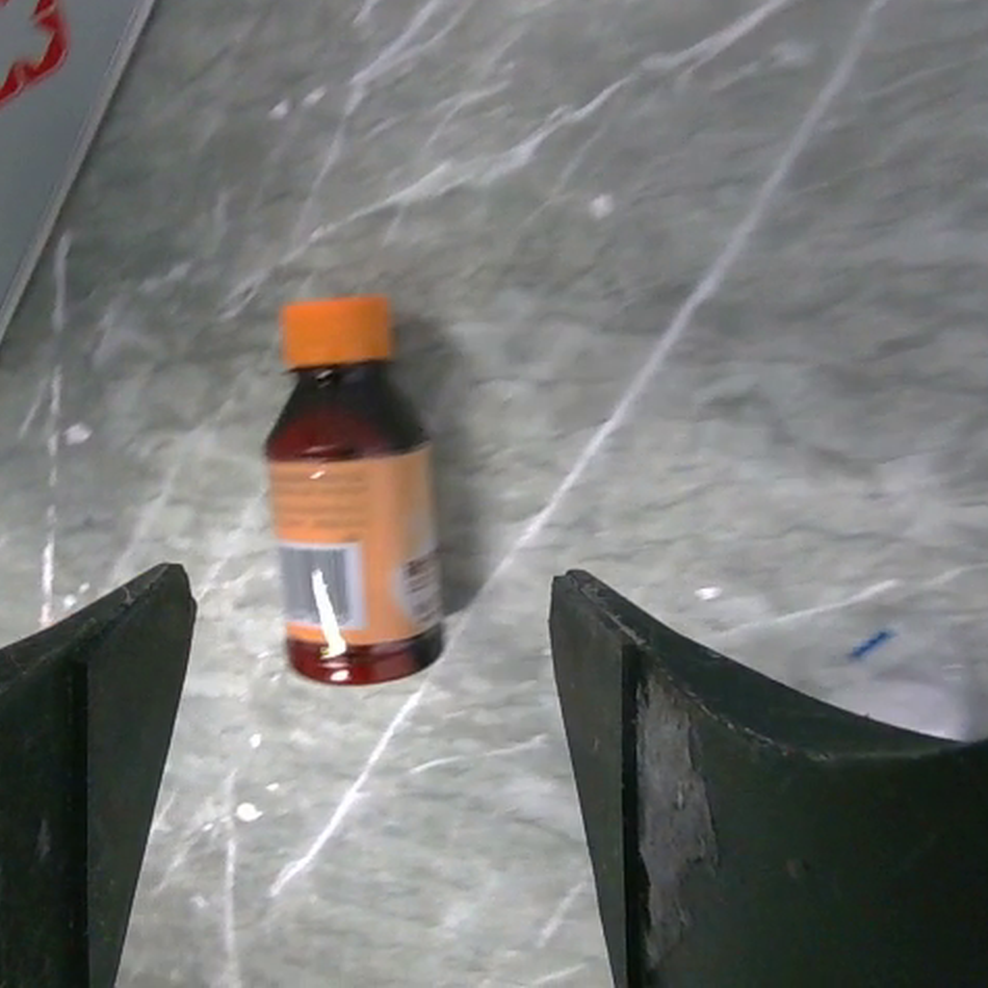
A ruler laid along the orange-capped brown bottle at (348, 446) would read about 98 millimeters.
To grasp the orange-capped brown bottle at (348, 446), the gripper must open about 41 millimeters.
